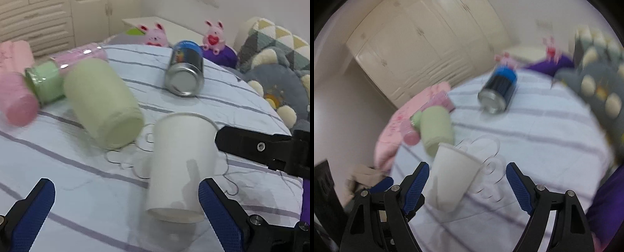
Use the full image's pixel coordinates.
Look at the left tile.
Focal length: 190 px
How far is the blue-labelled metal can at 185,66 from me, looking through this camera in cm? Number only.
28.1

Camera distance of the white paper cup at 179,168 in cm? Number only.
14.7

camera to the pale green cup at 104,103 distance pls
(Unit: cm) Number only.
19.7

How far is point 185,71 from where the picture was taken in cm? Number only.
28.1

